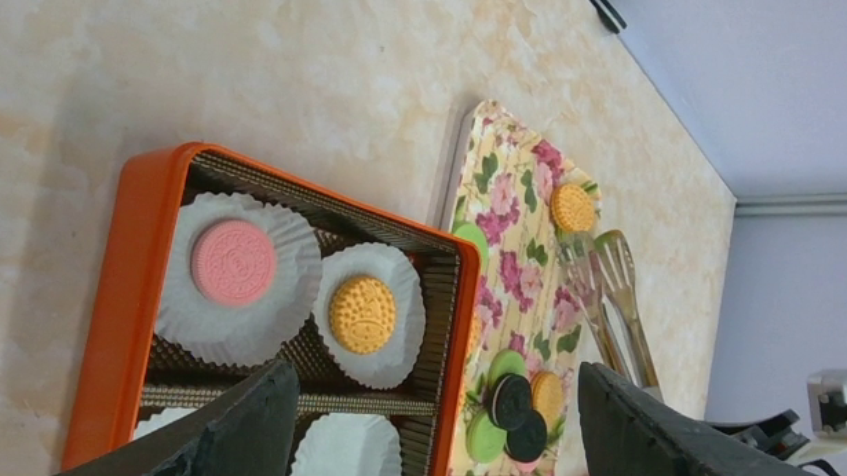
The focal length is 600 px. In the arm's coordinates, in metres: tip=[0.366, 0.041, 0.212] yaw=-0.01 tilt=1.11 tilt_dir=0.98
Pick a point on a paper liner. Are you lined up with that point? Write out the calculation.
Paper liner: pixel (233, 334)
Spot straight below the gripper: (148, 333)
Gap right in the image: about 0.047 m
Gap up in the image: about -0.004 m
Image right, in the arm's axes = (cos(yaw), sin(yaw)) = (cos(-0.01), sin(-0.01)) = (1.000, -0.010)
Image up, in the arm's axes = (-sin(yaw), cos(yaw)) = (0.010, 1.000)
Move = gap right * image right + gap up * image up = 0.047 * (1.000, -0.010) + (-0.004) * (0.010, 1.000) = (0.047, -0.004) m
New position = tip + move = (0.366, 0.041) + (0.047, -0.004) = (0.413, 0.037) m
Length of the move = sqrt(0.047^2 + (-0.004)^2) = 0.047 m
Lined up (within 0.02 m)? 0.047 >= 0.02, so no
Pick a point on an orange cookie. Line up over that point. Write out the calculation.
Orange cookie: pixel (362, 310)
Spot straight below the gripper: (148, 333)
Gap right in the image: about 0.129 m
Gap up in the image: about 0.006 m
Image right, in the arm's axes = (cos(yaw), sin(yaw)) = (cos(-0.01), sin(-0.01)) = (1.000, -0.010)
Image up, in the arm's axes = (-sin(yaw), cos(yaw)) = (0.010, 1.000)
Move = gap right * image right + gap up * image up = 0.129 * (1.000, -0.010) + 0.006 * (0.010, 1.000) = (0.129, 0.005) m
New position = tip + move = (0.366, 0.041) + (0.129, 0.005) = (0.495, 0.046) m
Length of the move = sqrt(0.129^2 + 0.005^2) = 0.129 m
Already lined up (within 0.02 m)? 0.129 >= 0.02, so no
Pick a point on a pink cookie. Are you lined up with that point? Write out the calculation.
Pink cookie: pixel (233, 255)
Spot straight below the gripper: (148, 333)
Gap right in the image: about 0.045 m
Gap up in the image: about 0.037 m
Image right, in the arm's axes = (cos(yaw), sin(yaw)) = (cos(-0.01), sin(-0.01)) = (1.000, -0.010)
Image up, in the arm's axes = (-sin(yaw), cos(yaw)) = (0.010, 1.000)
Move = gap right * image right + gap up * image up = 0.045 * (1.000, -0.010) + 0.037 * (0.010, 1.000) = (0.045, 0.037) m
New position = tip + move = (0.366, 0.041) + (0.045, 0.037) = (0.411, 0.078) m
Length of the move = sqrt(0.045^2 + 0.037^2) = 0.058 m
Lined up (within 0.02 m)? 0.058 >= 0.02, so no
